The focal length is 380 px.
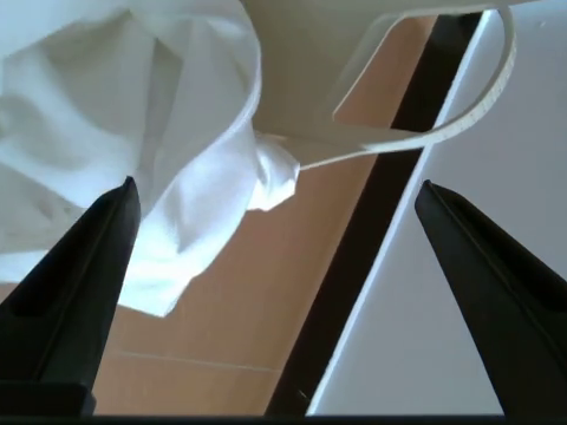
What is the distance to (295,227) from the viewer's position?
74.0 cm

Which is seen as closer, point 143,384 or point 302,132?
point 302,132

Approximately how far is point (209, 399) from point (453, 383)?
422mm

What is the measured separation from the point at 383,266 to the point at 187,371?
0.405 m

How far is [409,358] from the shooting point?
64.7 centimetres

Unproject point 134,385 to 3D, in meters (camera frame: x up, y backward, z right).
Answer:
(-0.286, -0.617, -0.247)

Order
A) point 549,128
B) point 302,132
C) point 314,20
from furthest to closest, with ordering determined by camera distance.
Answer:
1. point 549,128
2. point 314,20
3. point 302,132

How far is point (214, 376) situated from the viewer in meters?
0.709

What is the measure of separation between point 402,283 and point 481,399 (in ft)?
0.683

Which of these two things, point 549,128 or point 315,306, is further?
point 315,306

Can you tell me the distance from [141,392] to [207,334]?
0.469 feet

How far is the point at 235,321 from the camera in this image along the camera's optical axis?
70.9 cm

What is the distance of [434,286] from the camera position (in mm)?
657

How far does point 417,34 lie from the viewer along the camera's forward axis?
0.812m

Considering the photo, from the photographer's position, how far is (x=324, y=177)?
751 mm

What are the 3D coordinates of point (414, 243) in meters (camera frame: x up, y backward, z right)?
(-0.056, -0.709, 0.231)

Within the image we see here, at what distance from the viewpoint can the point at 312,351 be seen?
30.89 inches

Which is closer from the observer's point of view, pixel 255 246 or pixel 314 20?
pixel 314 20

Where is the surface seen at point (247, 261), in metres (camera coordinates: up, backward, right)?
(-0.088, -0.692, -0.065)

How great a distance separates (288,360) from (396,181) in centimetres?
42.9

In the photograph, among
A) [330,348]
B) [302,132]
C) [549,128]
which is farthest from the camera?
[330,348]

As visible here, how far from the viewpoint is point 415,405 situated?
61.3 cm

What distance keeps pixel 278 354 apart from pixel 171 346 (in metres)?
0.242
